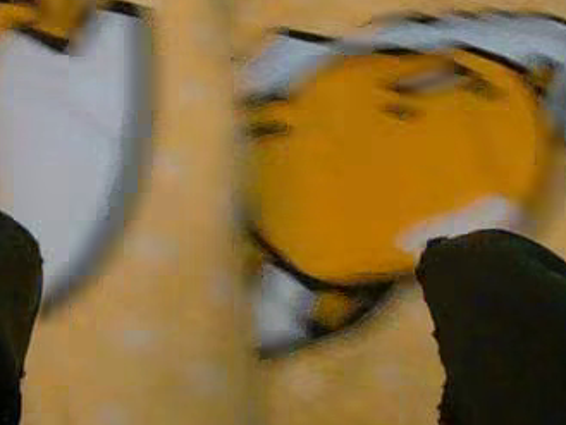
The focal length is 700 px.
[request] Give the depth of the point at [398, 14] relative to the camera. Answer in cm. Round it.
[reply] around 35 centimetres
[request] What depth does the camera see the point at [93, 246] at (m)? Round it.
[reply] around 0.21 metres
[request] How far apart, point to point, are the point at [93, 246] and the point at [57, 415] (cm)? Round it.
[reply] around 5 centimetres
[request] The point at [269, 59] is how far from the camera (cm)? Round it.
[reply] around 31 centimetres
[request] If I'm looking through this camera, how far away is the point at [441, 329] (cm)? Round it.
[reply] around 11 centimetres
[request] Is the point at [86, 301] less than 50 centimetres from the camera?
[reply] yes
